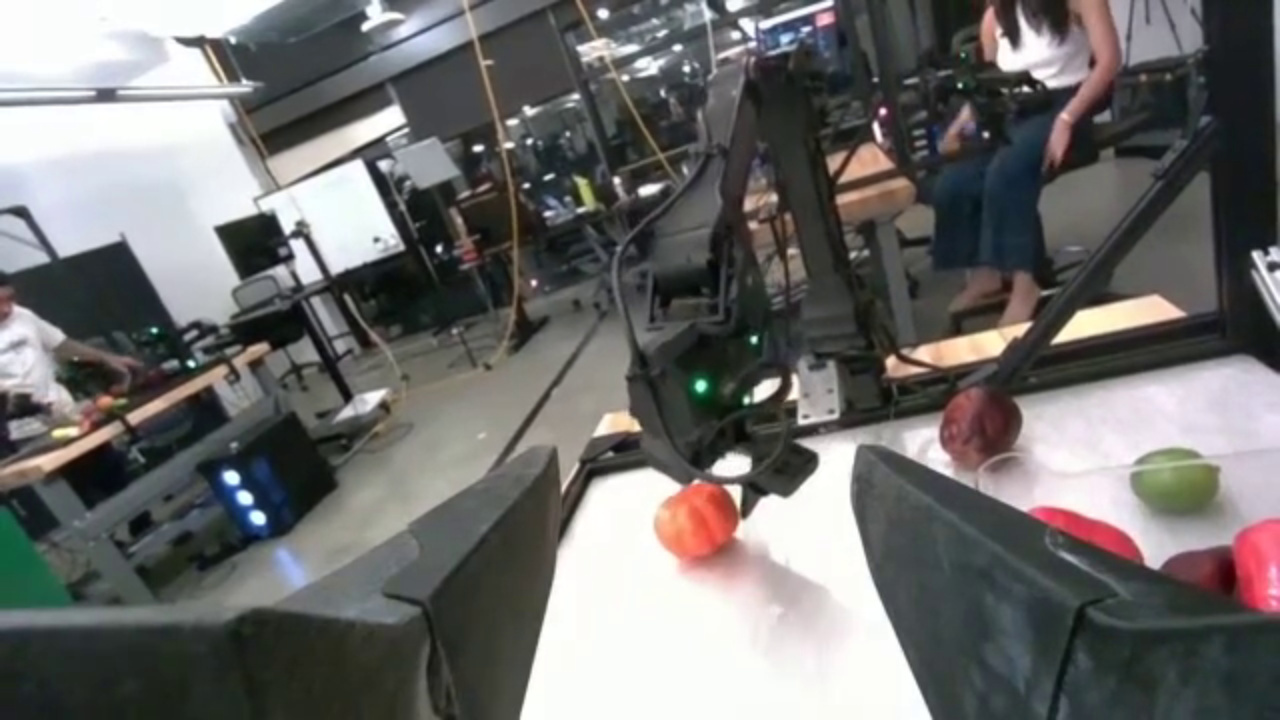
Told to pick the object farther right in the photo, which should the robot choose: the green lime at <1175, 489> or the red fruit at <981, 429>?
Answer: the green lime
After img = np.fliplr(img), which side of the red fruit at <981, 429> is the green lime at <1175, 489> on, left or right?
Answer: left
